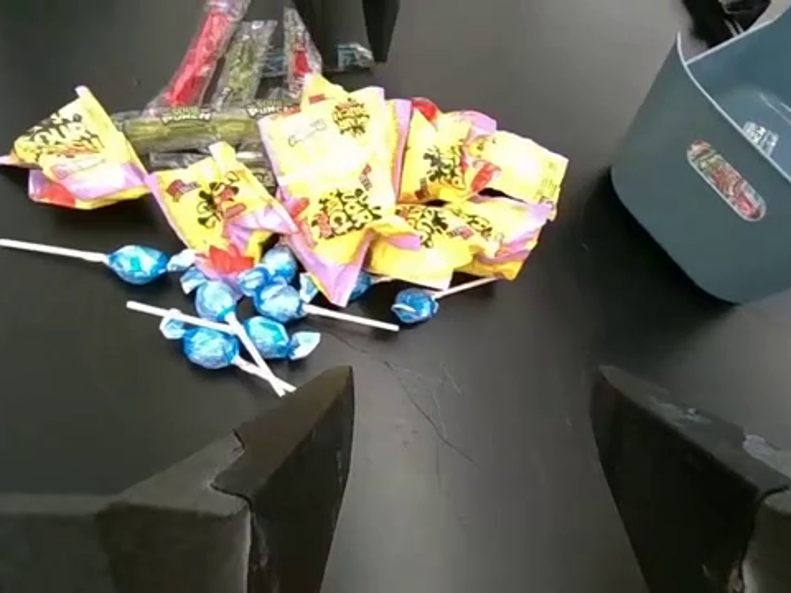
> Sliding the camera sideways to centre the yellow packet located at column 533, row 167, which way should it move, left or right?
Right.
> Suppose I mirror this picture across its horizontal axis. Would the yellow packet located at column 533, row 167 then appear on the left or right?
Right.
